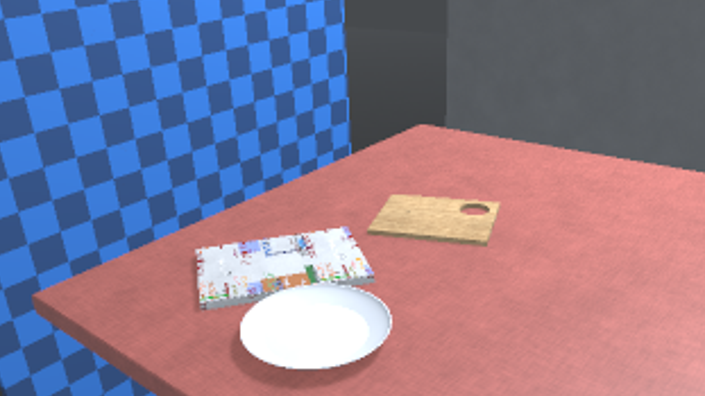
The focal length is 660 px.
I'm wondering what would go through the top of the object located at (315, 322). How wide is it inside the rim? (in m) 0.161 m
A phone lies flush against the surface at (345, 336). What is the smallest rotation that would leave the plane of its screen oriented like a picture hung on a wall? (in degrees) 90°
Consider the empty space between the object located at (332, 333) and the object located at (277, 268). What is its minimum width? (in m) 0.012 m
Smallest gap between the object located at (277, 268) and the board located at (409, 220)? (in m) 0.027 m
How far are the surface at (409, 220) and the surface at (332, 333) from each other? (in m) 0.295 m
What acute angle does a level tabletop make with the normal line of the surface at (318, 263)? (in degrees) 90°
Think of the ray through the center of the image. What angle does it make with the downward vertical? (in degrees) 67°
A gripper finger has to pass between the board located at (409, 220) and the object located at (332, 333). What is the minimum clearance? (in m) 0.174 m
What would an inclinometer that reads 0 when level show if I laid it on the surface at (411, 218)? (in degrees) 0°
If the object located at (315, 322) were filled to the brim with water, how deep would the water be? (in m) 0.013 m
